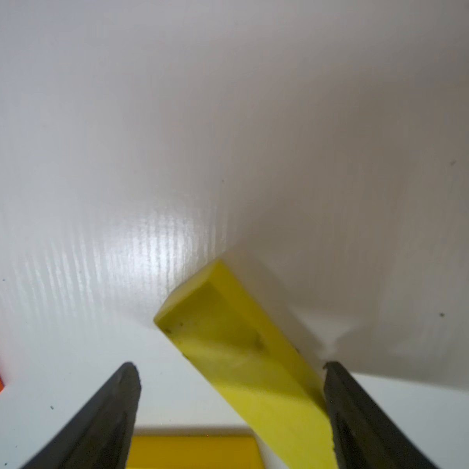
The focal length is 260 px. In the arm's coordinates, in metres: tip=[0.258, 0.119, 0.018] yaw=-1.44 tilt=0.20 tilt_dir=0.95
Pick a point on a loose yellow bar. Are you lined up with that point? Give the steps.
Loose yellow bar: at (235, 349)
Where the gripper would land: (229, 378)
Offset right in the picture: about 0.003 m
Offset up in the picture: about 0.013 m
Picture right, in the arm's axes = (cos(yaw), sin(yaw)) = (cos(-1.44), sin(-1.44)) = (0.130, -0.991)
Picture up, in the arm's axes = (-sin(yaw), cos(yaw)) = (0.991, 0.130)
Move = offset right * picture right + offset up * picture up = 0.003 * (0.130, -0.991) + 0.013 * (0.991, 0.130) = (0.013, -0.001) m
Goal = tip + move = (0.258, 0.119) + (0.013, -0.001) = (0.271, 0.118) m
Length of the move = sqrt(0.013^2 + (-0.001)^2) = 0.013 m
Lined up (within 0.02 m)? 0.013 < 0.02, so yes
